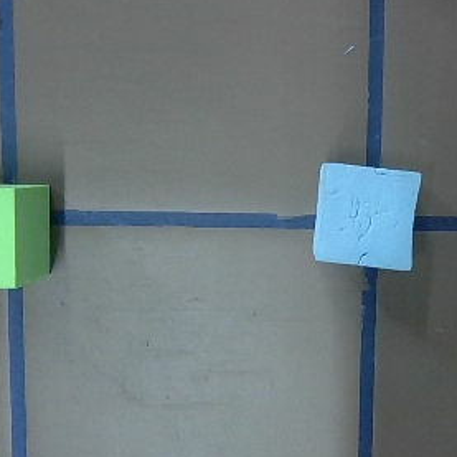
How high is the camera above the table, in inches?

20.3 inches

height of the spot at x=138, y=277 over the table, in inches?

0.0 inches

